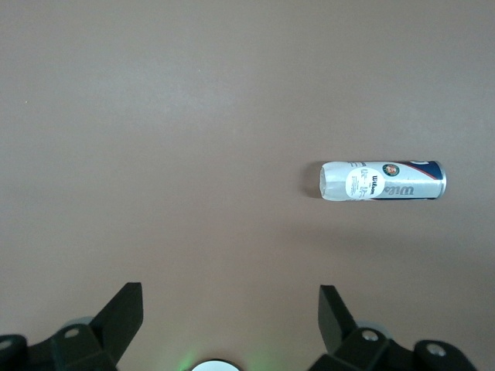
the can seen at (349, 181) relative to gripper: Right by 19 centimeters; up by 4 centimeters; forward by 38 centimeters.
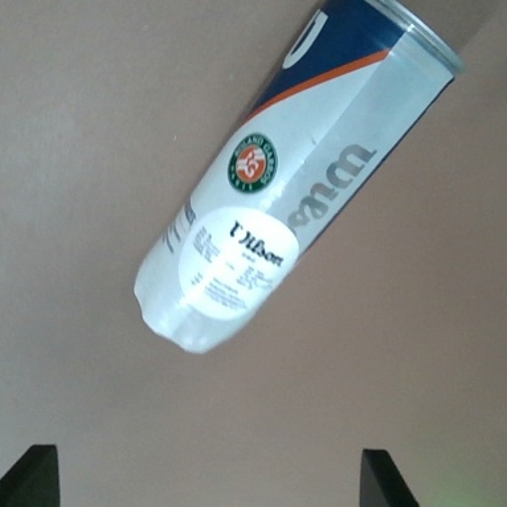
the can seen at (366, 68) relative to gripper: Right by 7 centimeters; up by 15 centimeters; forward by 8 centimeters.
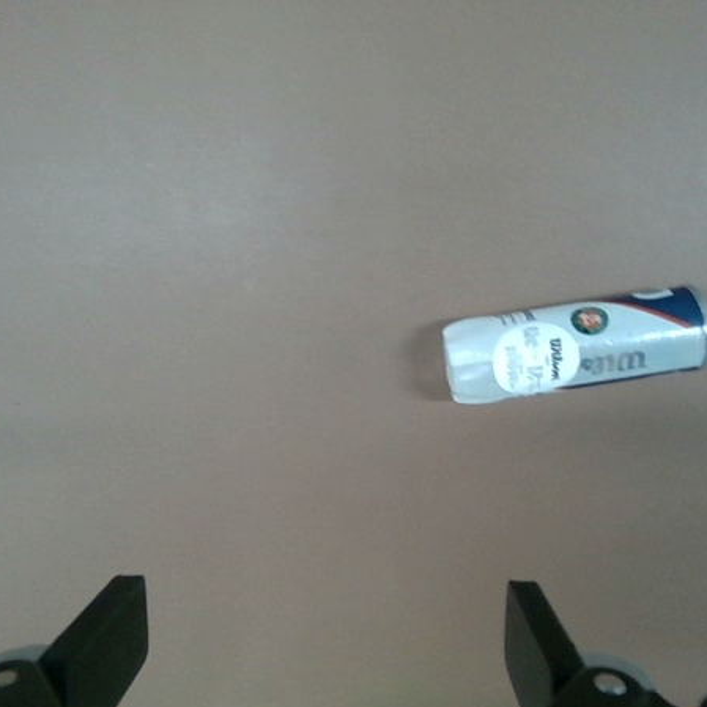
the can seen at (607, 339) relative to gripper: Right by 21 centimeters; up by 7 centimeters; forward by 34 centimeters.
